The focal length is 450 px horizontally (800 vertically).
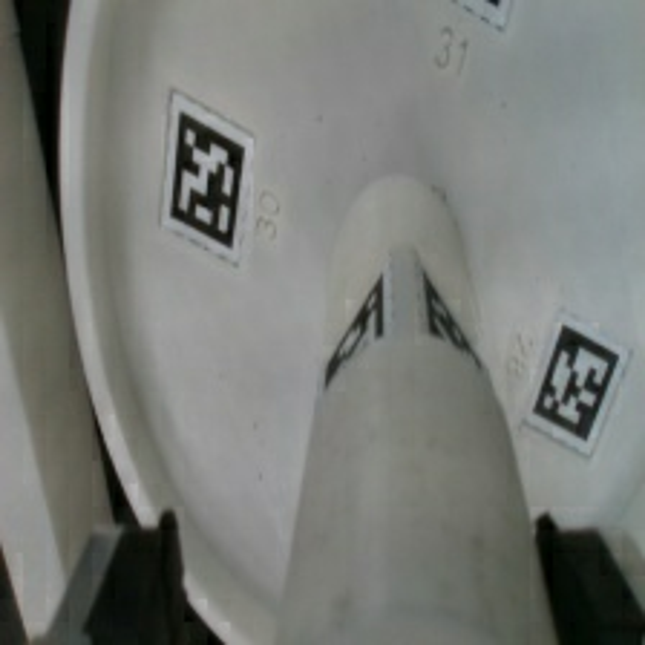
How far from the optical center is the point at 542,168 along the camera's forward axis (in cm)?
13.1

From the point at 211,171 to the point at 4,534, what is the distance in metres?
0.10

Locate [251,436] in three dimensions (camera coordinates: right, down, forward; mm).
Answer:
(-27, 24, 161)

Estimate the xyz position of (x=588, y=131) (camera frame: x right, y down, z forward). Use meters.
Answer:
(0.073, -0.029, 0.127)

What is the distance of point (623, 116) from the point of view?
12.6 cm

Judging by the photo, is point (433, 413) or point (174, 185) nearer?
point (433, 413)

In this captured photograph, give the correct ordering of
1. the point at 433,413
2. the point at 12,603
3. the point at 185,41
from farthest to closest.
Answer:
the point at 12,603 → the point at 185,41 → the point at 433,413

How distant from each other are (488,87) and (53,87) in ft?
0.42

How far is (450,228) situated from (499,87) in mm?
25

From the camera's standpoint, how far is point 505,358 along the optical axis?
0.482 ft

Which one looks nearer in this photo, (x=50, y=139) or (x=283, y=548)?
(x=50, y=139)

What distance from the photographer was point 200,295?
148mm

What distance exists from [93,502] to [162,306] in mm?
56

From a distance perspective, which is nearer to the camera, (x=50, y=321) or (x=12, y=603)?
(x=50, y=321)

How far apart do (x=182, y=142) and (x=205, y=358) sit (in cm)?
4.2

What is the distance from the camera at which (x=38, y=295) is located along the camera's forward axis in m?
0.14

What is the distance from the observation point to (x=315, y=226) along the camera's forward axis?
13.9 centimetres

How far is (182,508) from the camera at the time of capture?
0.553 feet

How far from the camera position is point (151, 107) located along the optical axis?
0.435ft

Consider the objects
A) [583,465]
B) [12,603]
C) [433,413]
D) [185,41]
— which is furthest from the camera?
[12,603]

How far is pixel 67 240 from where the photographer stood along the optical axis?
0.14 metres

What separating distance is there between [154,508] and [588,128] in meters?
0.15

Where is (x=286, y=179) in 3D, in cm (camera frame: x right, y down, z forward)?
(-1.2, -2.3, 13.6)
